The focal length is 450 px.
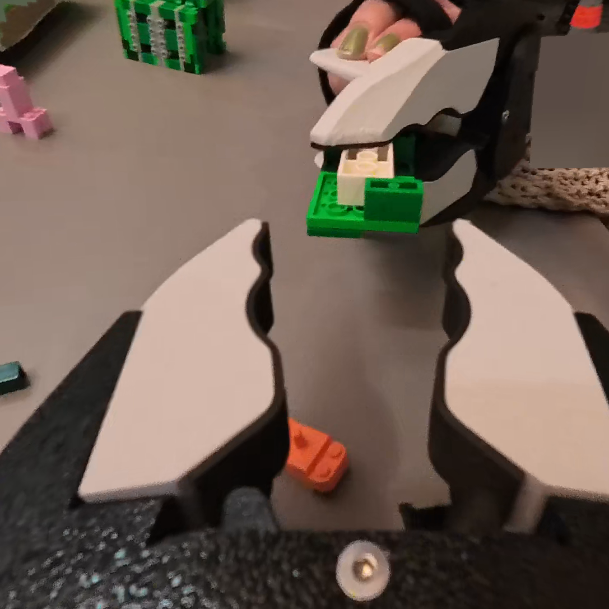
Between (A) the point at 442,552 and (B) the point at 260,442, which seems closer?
(A) the point at 442,552

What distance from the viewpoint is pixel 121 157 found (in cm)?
29.4

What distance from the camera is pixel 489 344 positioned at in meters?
0.08

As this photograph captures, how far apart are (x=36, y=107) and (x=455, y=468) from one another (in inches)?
14.28

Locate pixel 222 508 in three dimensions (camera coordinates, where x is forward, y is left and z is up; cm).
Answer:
(7.3, 1.2, -3.0)

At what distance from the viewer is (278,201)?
279mm

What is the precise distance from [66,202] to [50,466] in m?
0.23

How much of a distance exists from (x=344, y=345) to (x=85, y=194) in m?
0.17

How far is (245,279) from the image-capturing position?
103mm

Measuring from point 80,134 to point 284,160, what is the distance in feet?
0.43

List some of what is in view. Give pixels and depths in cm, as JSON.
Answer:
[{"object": "pink pig", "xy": [15, 100], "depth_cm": 28.1}, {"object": "grey table", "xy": [112, 242], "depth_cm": 24.5}, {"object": "assembly", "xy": [344, 213], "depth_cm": 12.7}]

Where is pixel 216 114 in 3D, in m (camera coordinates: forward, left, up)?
(0.340, 0.065, 0.147)

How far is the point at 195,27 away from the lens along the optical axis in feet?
1.16

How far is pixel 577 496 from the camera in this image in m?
0.06

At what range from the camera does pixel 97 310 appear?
217 mm

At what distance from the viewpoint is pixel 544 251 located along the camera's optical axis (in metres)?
0.27
